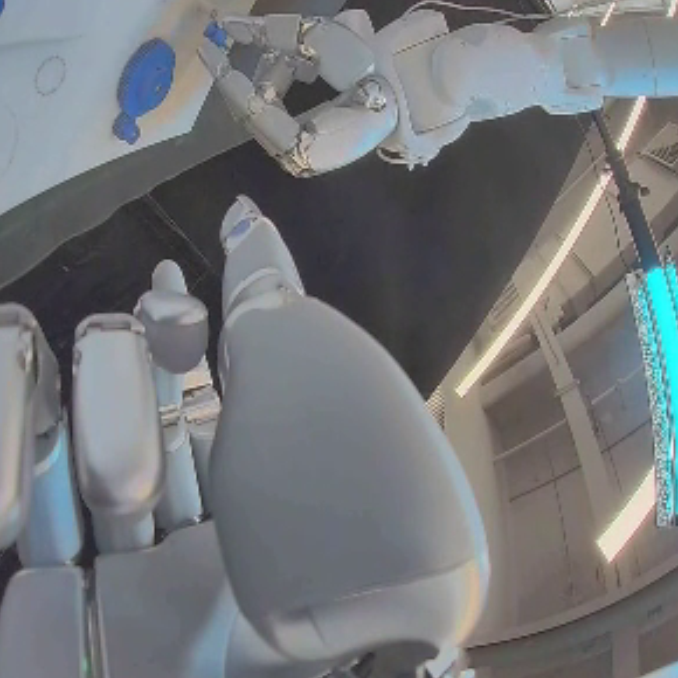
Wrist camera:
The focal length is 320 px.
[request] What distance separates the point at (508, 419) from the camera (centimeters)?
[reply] 270.9 centimeters.
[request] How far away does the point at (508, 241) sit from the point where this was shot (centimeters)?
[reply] 109.0 centimeters or so.
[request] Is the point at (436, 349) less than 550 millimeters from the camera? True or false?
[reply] false
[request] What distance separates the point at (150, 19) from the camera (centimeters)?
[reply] About 16.3 centimeters from the camera.
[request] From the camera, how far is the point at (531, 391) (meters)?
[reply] It's roughly 2.541 meters from the lens.
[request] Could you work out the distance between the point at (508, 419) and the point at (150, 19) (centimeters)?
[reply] About 315.8 centimeters.
